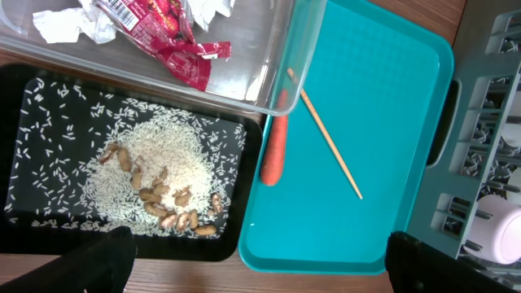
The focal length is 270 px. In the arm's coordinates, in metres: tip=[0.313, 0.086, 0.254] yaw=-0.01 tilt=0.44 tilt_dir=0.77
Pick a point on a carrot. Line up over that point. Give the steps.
Carrot: at (275, 149)
Where the gripper would land: (195, 144)
Offset right in the picture ≈ 0.100 m
Offset up in the picture ≈ -0.007 m
Picture right, in the arm's axes = (cos(yaw), sin(yaw)) = (cos(-0.01), sin(-0.01)) = (1.000, -0.010)
Picture up, in the arm's axes = (-sin(yaw), cos(yaw)) = (0.010, 1.000)
Move = offset right × picture right + offset up × picture up = 0.100 × (1.000, -0.010) + (-0.007) × (0.010, 1.000) = (0.100, -0.008) m
Goal = tip + move = (0.313, 0.086) + (0.100, -0.008) = (0.413, 0.078) m
Distance to move = √(0.100² + (-0.008)²) = 0.100 m
Already lined up (within 0.02 m)? 0.100 ≥ 0.02, so no
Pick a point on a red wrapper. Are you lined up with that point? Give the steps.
Red wrapper: at (152, 20)
Where the gripper would land: (195, 144)
Offset right in the picture ≈ -0.043 m
Offset up in the picture ≈ 0.135 m
Picture right, in the arm's axes = (cos(yaw), sin(yaw)) = (cos(-0.01), sin(-0.01)) = (1.000, -0.010)
Picture up, in the arm's axes = (-sin(yaw), cos(yaw)) = (0.010, 1.000)
Move = offset right × picture right + offset up × picture up = -0.043 × (1.000, -0.010) + 0.135 × (0.010, 1.000) = (-0.042, 0.135) m
Goal = tip + move = (0.313, 0.086) + (-0.042, 0.135) = (0.271, 0.221) m
Distance to move = √((-0.042)² + 0.135²) = 0.141 m
Lined up (within 0.02 m)? 0.141 ≥ 0.02, so no
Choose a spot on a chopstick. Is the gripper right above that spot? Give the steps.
Chopstick: at (290, 70)
Where the gripper would land: (195, 144)
Offset right in the picture ≈ 0.104 m
Offset up in the picture ≈ 0.090 m
Picture right, in the arm's axes = (cos(yaw), sin(yaw)) = (cos(-0.01), sin(-0.01)) = (1.000, -0.010)
Picture up, in the arm's axes = (-sin(yaw), cos(yaw)) = (0.010, 1.000)
Move = offset right × picture right + offset up × picture up = 0.104 × (1.000, -0.010) + 0.090 × (0.010, 1.000) = (0.105, 0.089) m
Goal = tip + move = (0.313, 0.086) + (0.105, 0.089) = (0.418, 0.175) m
Distance to move = √(0.105² + 0.089²) = 0.138 m
Lined up (within 0.02 m)? 0.138 ≥ 0.02, so no
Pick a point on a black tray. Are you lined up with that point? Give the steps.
Black tray: at (38, 240)
Where the gripper would land: (195, 144)
Offset right in the picture ≈ -0.176 m
Offset up in the picture ≈ -0.103 m
Picture right, in the arm's axes = (cos(yaw), sin(yaw)) = (cos(-0.01), sin(-0.01)) = (1.000, -0.010)
Picture up, in the arm's axes = (-sin(yaw), cos(yaw)) = (0.010, 1.000)
Move = offset right × picture right + offset up × picture up = -0.176 × (1.000, -0.010) + (-0.103) × (0.010, 1.000) = (-0.177, -0.101) m
Goal = tip + move = (0.313, 0.086) + (-0.177, -0.101) = (0.136, -0.015) m
Distance to move = √((-0.177)² + (-0.101)²) = 0.204 m
Lined up (within 0.02 m)? 0.204 ≥ 0.02, so no
